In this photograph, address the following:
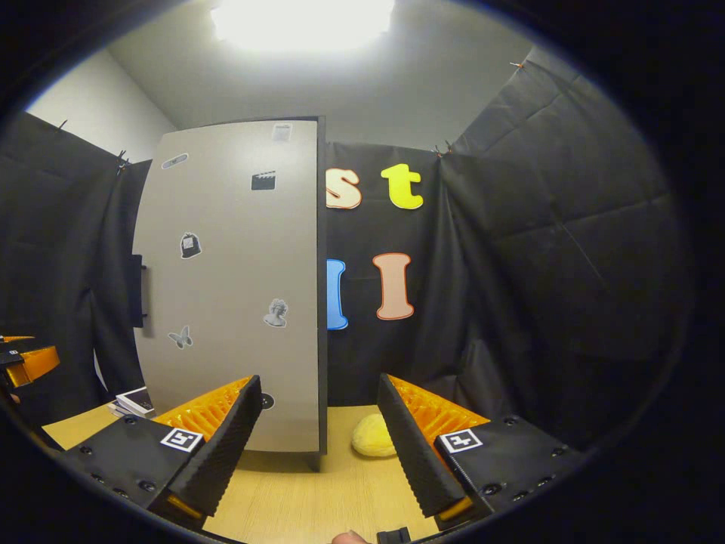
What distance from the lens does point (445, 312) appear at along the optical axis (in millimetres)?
990

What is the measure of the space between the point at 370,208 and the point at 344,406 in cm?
96.0

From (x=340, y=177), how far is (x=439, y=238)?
0.545m

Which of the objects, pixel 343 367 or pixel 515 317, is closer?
pixel 515 317

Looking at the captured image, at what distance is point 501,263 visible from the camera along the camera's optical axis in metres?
0.765

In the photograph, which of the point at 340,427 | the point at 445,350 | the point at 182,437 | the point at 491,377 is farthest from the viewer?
the point at 445,350

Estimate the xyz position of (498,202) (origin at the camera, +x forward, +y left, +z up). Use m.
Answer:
(0.735, -0.501, 0.280)

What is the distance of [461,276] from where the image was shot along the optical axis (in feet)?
3.310

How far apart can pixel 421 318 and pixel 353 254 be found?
419 mm

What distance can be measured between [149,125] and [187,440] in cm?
288.5

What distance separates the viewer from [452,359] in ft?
3.111

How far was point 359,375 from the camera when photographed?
89.0 cm

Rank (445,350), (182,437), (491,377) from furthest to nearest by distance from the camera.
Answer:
(445,350) > (491,377) > (182,437)

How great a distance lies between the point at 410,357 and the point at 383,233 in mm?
599

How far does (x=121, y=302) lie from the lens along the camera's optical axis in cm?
53.7

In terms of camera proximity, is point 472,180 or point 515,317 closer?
point 515,317

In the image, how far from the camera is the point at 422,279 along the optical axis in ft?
3.323

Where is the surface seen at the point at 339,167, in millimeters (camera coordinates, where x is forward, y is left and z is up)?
(1044, 91, 563)

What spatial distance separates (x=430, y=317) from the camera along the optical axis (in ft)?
3.239

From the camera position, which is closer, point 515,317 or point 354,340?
point 515,317

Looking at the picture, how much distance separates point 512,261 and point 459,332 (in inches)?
17.26

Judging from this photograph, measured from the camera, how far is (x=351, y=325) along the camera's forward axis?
0.917m

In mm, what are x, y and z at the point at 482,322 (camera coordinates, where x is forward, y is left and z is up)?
(903, -513, -229)
